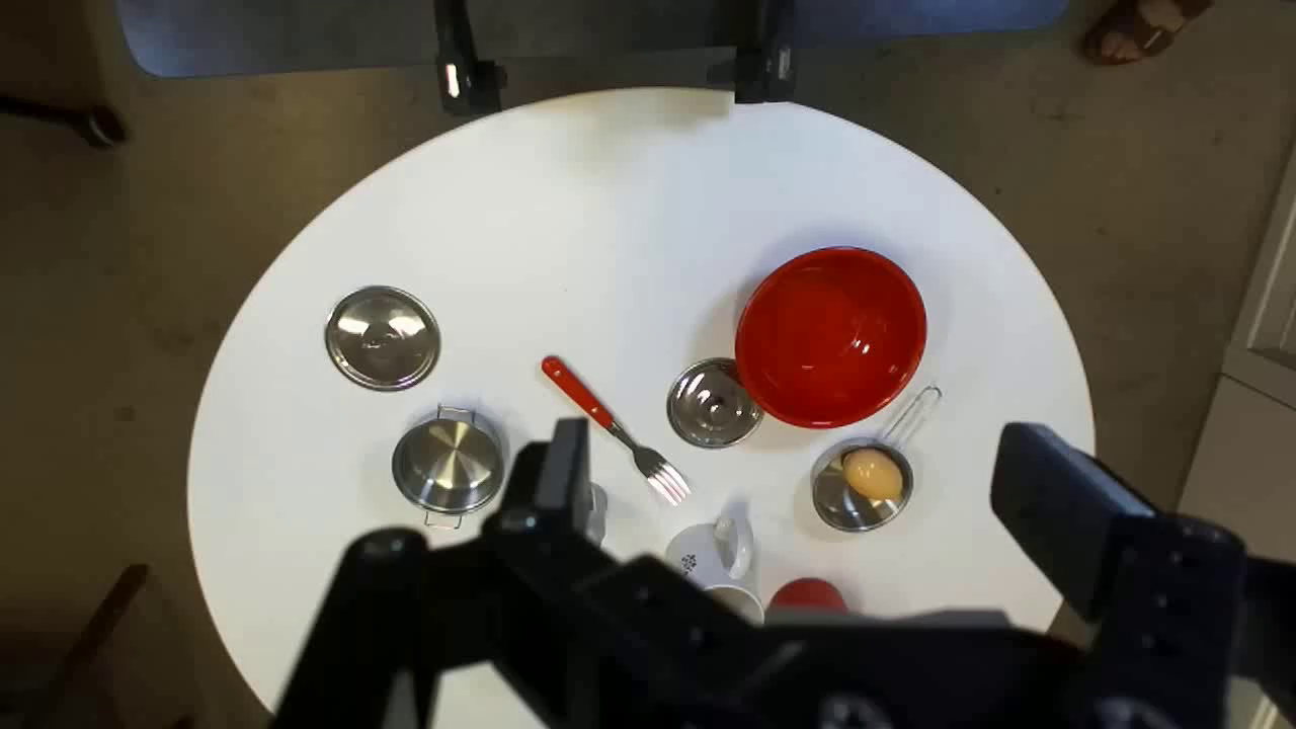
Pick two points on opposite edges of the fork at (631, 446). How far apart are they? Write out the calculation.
Real size ≈ 19.9 cm
Endpoints: (543, 358), (684, 498)
Size in the image = √((684 - 543)² + (498 - 358)²) = 199 px
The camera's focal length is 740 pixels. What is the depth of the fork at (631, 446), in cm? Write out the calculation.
Depth = focal length × real size / size in the image = 740 × 19.9 / 199 = 74.0 cm
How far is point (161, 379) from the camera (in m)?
1.54
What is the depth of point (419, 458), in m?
0.68
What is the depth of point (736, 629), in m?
0.09
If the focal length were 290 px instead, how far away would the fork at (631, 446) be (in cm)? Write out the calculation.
Depth = focal length × real size / size in the image = 290 × 19.9 / 199 = 29.0 cm
